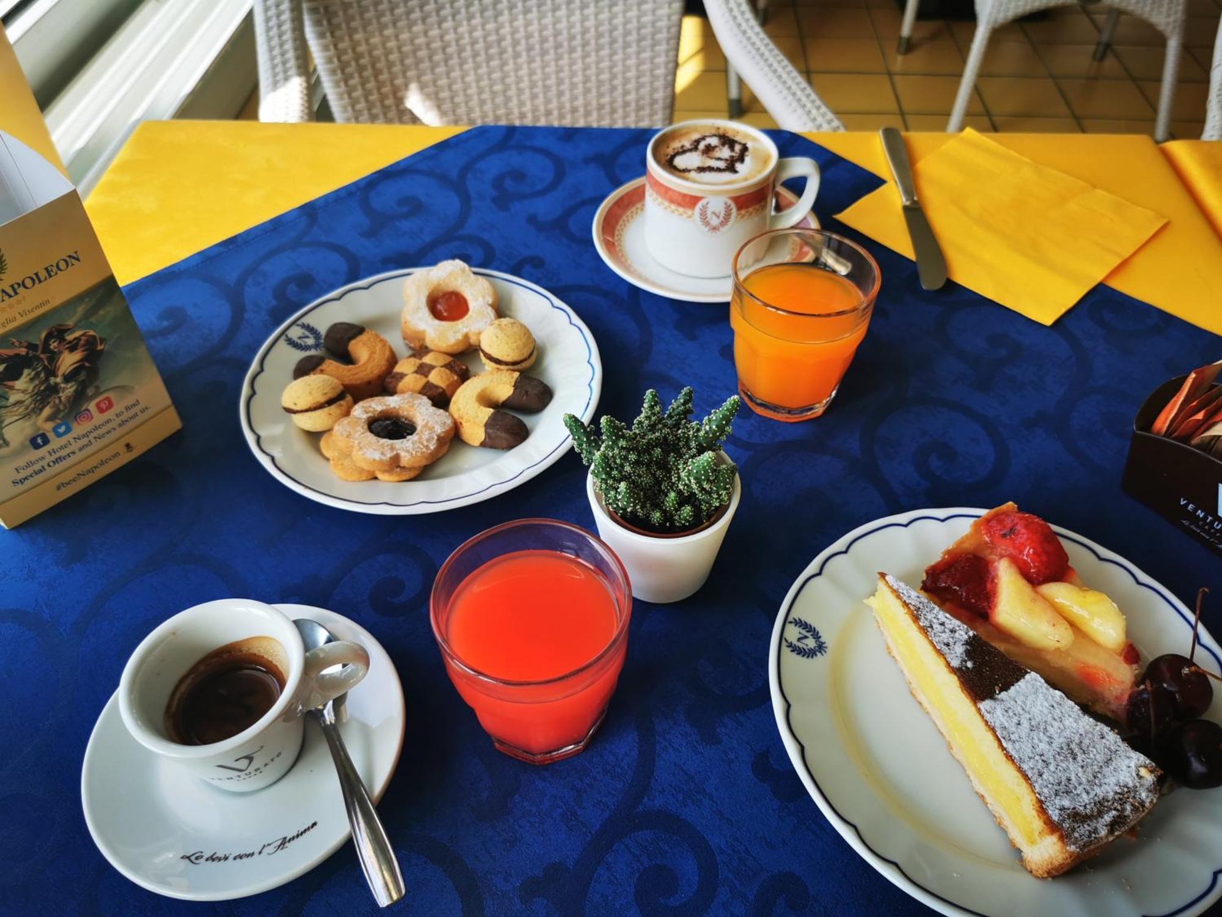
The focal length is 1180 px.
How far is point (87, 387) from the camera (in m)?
0.543
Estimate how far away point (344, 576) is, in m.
0.544
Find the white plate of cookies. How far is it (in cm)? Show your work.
Pixel: (420, 390)
Edges: (242, 422), (599, 358)
Apparent size = √((599 - 242)² + (422 - 358)²) = 363 px
Physical size ≈ 18.4 cm
Depth = focal length × physical size / apparent size = 1180 × 18.4 / 363 = 59.8 cm
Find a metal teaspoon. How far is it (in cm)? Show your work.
Pixel: (354, 791)
Edges: (303, 617), (388, 903)
Apparent size = √((388 - 303)² + (903 - 617)²) = 298 px
Physical size ≈ 11.2 cm
Depth = focal length × physical size / apparent size = 1180 × 11.2 / 298 = 44.3 cm
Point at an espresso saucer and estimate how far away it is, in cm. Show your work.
Pixel: (230, 824)
Edges: (102, 853), (401, 726)
Apparent size = √((401 - 102)² + (853 - 726)²) = 325 px
Physical size ≈ 12.5 cm
Depth = focal length × physical size / apparent size = 1180 × 12.5 / 325 = 45.4 cm
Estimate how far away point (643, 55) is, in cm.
91.5
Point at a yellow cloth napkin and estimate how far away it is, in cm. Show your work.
Pixel: (1010, 226)
Edges: (866, 194), (1133, 250)
Apparent size = √((1133 - 866)² + (250 - 194)²) = 273 px
Physical size ≈ 16.1 cm
Depth = focal length × physical size / apparent size = 1180 × 16.1 / 273 = 69.6 cm
